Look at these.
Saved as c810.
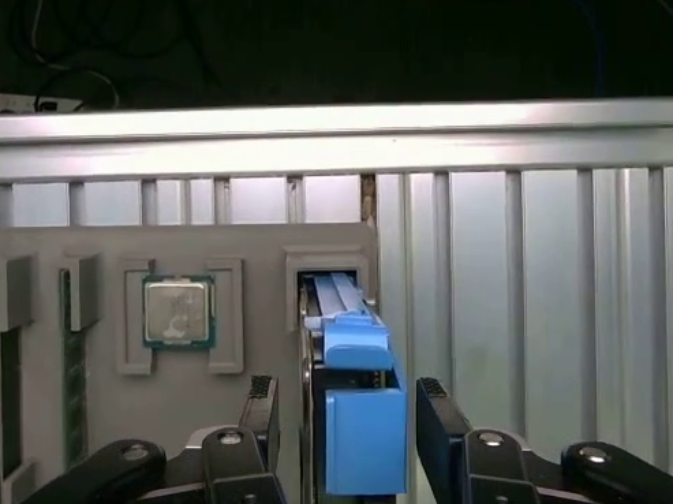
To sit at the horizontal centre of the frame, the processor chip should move right.
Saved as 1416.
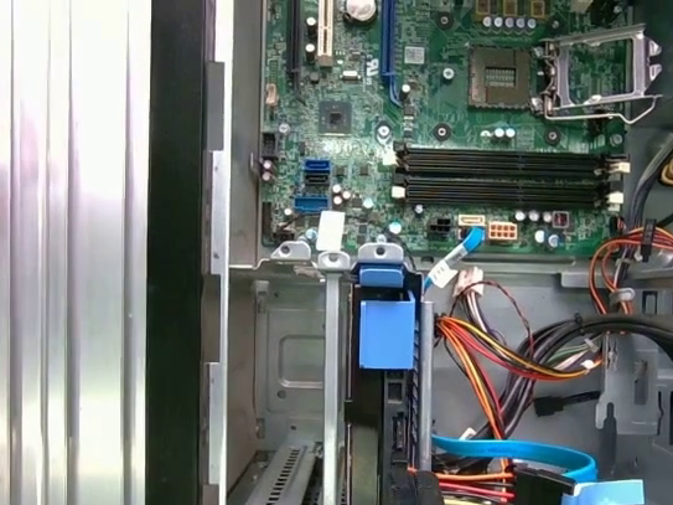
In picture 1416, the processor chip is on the right.
